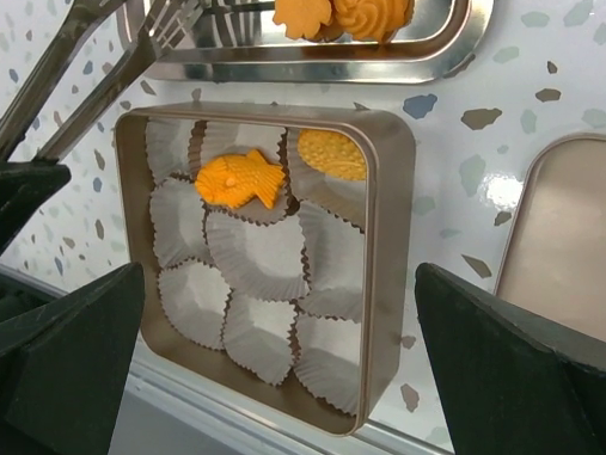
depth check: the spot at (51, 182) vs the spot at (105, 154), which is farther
The spot at (105, 154).
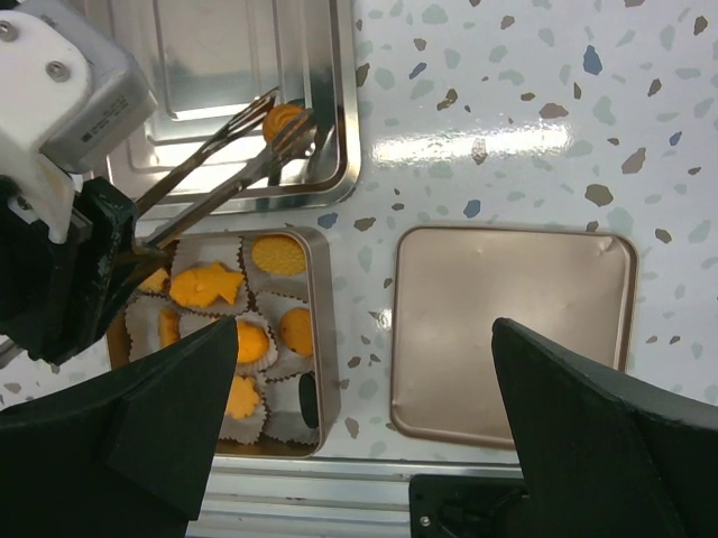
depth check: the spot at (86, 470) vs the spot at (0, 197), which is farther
The spot at (0, 197).
